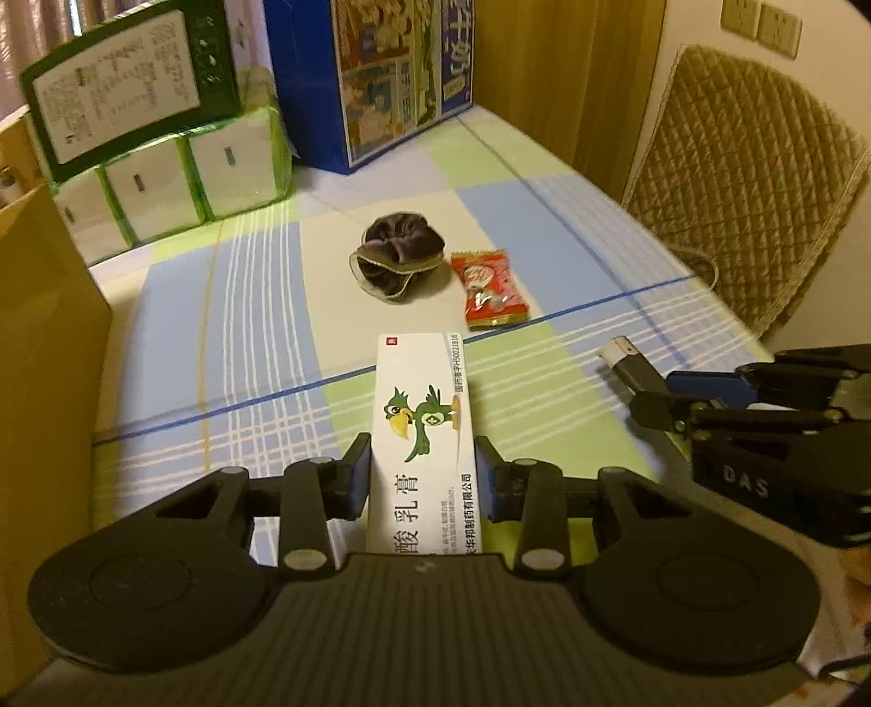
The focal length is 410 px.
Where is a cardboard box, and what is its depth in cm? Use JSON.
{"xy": [424, 482], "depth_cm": 13.9}
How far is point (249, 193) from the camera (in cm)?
34.3
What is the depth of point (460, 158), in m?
0.419
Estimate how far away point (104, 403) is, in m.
0.216
